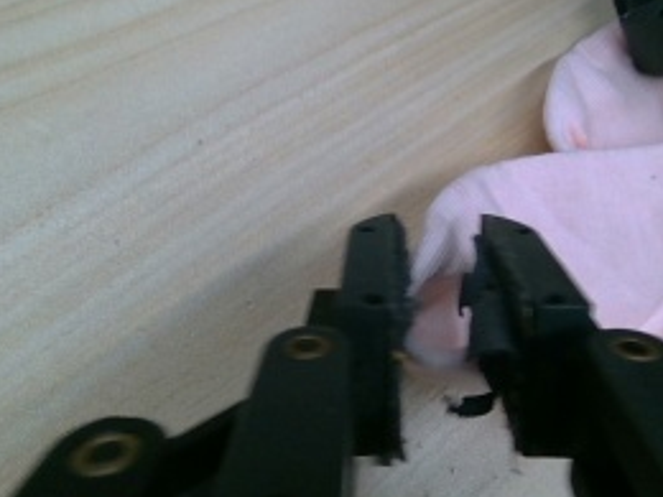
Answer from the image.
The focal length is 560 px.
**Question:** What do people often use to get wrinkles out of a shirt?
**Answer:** A clothes iron

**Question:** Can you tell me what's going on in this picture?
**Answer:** A black gripper is closing around the edge of a pale pink piece of fabric lying on a light wood-grain surface.

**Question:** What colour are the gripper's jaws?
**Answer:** The gripper's jaws are black.

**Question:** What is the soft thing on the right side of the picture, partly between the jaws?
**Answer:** A piece of fabric

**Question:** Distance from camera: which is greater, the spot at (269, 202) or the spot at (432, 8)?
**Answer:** The spot at (432, 8), it's more distant.

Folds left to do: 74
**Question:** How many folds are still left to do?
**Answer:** 74 folds

